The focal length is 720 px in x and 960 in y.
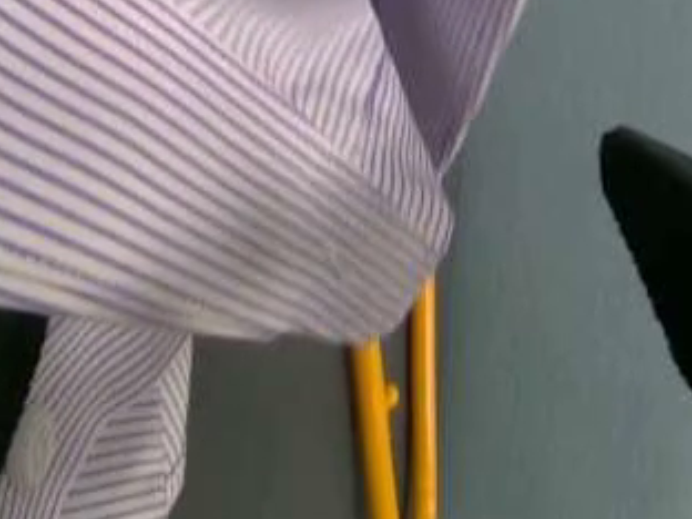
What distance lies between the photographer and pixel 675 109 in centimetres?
37.6

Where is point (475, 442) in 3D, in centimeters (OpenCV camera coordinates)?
(6.5, 6.8, 37.7)

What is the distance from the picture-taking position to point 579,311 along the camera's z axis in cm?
37.3

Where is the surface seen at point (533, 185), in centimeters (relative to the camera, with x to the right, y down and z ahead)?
(10.2, -3.1, 39.8)

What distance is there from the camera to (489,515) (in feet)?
1.202

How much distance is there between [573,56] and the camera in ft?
1.329

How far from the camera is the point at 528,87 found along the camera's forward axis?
0.412 metres

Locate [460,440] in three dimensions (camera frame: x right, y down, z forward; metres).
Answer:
(0.058, 0.068, 0.379)

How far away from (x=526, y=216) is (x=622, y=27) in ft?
0.312

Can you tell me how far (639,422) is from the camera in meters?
0.352

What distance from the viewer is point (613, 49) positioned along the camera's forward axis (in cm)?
39.6

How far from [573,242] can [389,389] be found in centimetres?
14.7

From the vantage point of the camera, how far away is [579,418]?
36.2 centimetres

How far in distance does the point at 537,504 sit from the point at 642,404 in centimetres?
6.0

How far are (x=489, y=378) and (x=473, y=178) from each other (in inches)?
3.36

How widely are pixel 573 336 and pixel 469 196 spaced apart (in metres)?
0.080

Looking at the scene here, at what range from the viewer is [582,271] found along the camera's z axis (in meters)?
0.377
